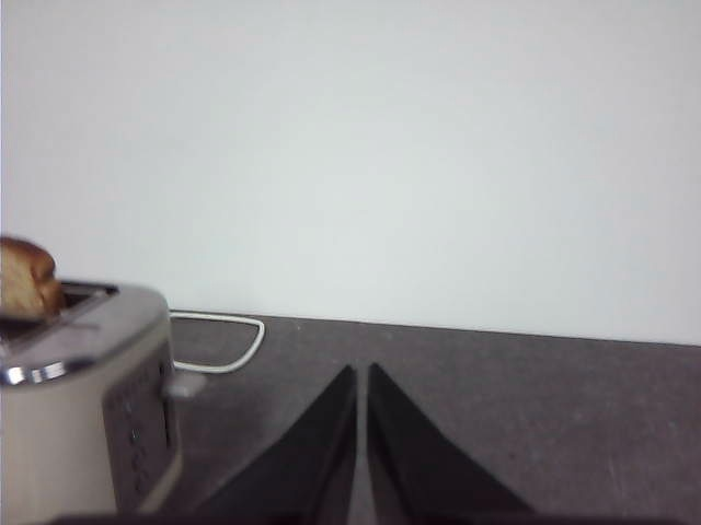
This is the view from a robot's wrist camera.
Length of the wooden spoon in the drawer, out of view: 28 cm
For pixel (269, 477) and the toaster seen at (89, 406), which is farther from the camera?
the toaster seen at (89, 406)
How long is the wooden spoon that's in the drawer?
The wooden spoon is 28 cm long.
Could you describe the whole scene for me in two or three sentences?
A pale toaster with bread sticking out of the top sits at the left edge on a dark surface, with a white cord curving out behind it. Dark gripper fingers reach in from the bottom centre. Behind everything is a plain white wall, and the rest of the surface looks empty.
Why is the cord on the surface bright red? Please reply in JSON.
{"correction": "The cord is not red; it is white."}
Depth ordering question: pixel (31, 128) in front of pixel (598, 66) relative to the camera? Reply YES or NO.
NO
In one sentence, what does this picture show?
It shows a robot gripper's view of a dark surface against a white wall, with a pale toaster holding bread at the left.
